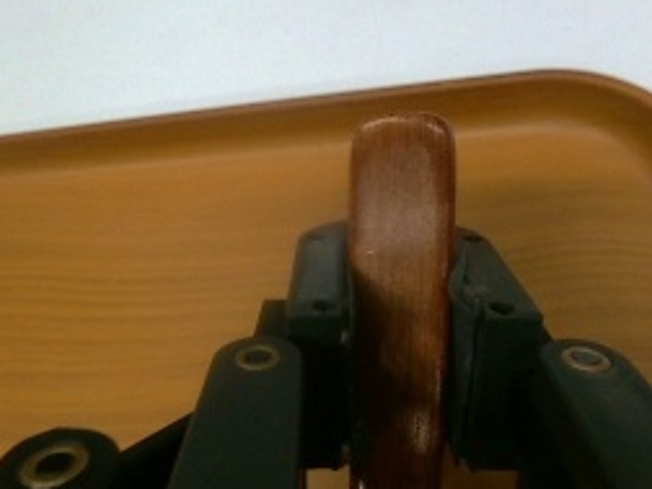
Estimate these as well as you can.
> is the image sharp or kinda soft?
It's a bit soft and low-res, with no really crisp detail.
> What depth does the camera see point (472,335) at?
7.6 cm
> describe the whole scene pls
A black gripper is holding a reddish-brown wooden piece with a rounded end between its two fingers. Behind it is a lighter brown wood-grain tray with a raised rim, and a plain whitish surface shows beyond the tray.
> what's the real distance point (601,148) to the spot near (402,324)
7.7 cm
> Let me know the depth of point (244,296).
13.9 cm
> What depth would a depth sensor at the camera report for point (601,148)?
12.8 cm
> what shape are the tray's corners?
The one visible corner, at the upper right, is rounded.
